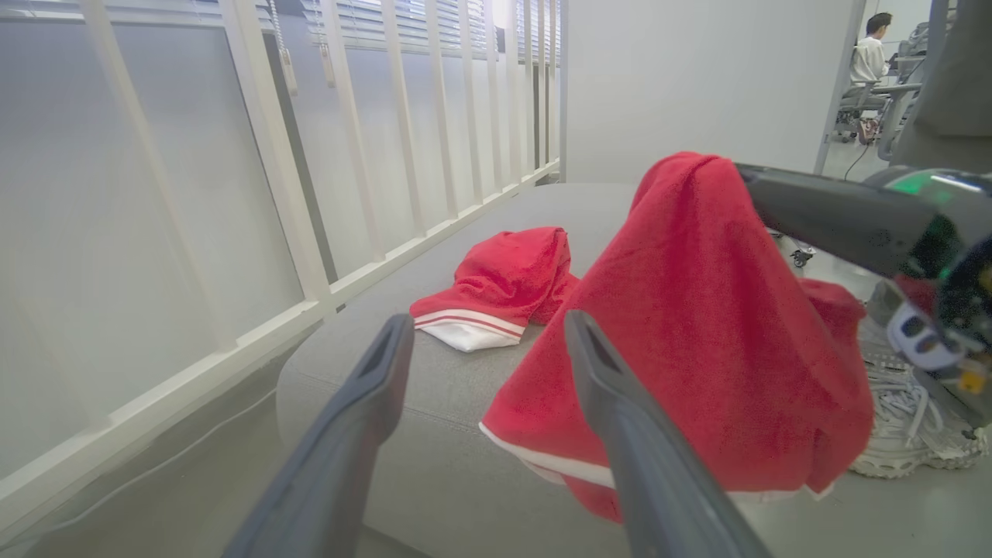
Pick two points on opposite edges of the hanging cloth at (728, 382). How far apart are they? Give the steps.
True span ≈ 14.1 cm
Endpoints: (578, 280), (850, 464)
Span in the image = √((850 − 578)² + (464 − 280)²) = 328 px
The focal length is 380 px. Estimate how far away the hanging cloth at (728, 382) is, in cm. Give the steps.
Distance from the camera = focal length × true span / span in the image = 380 × 14.1 / 328 = 16.3 cm
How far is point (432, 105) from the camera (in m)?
1.08
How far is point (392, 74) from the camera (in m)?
0.92
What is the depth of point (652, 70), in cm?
117.5
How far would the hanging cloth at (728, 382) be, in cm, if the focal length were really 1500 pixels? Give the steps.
Distance from the camera = focal length × true span / span in the image = 1500 × 14.1 / 328 = 64.5 cm
